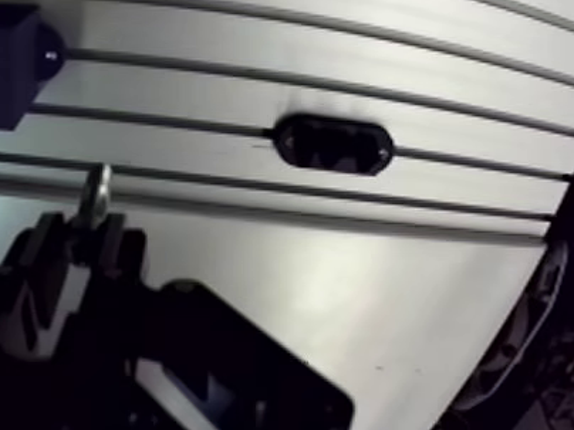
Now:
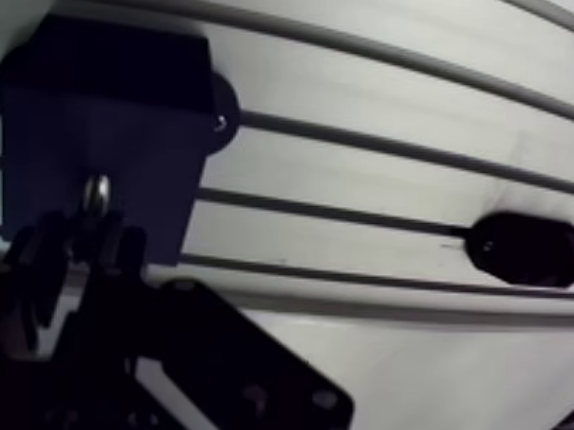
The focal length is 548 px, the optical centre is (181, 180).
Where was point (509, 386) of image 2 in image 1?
[391, 301]
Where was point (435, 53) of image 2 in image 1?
out of view
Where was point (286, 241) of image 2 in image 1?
[125, 145]
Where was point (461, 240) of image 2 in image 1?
[269, 140]
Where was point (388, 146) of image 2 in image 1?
[180, 66]
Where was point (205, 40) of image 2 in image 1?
[36, 6]
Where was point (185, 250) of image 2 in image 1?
[58, 156]
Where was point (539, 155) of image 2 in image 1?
[312, 62]
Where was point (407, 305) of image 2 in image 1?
[246, 205]
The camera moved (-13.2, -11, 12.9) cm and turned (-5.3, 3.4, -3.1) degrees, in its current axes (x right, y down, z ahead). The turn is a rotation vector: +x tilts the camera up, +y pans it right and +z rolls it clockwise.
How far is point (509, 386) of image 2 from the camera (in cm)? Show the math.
Match in image 1: (391, 301)
Lens distortion: too large to triangulate
Depth by eye ≈ 42.6 cm
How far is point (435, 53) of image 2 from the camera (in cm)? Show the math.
Match in image 1: out of view, so can't triangulate
Depth by eye ≈ 24.1 cm
